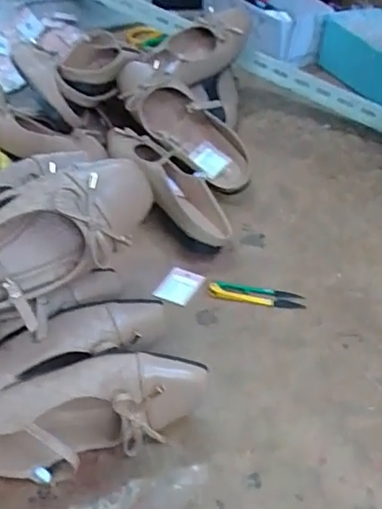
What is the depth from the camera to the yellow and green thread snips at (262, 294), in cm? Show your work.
Edge pixels: (207, 289), (302, 303)
True size across the view ≈ 10.4 cm
Apparent size = √((302 − 207)² + (303 − 289)²) = 96 px
Focal length ≈ 540 px
Distance = focal length × true size / apparent size = 540 × 10.4 / 96 = 58.5 cm
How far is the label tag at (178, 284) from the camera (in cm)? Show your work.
Edge pixels: (153, 295), (204, 277)
True size across the view ≈ 6.0 cm
Apparent size = √((204 − 153)² + (295 − 277)²) = 54 px
Distance = focal length × true size / apparent size = 540 × 6.0 / 54 = 60.0 cm
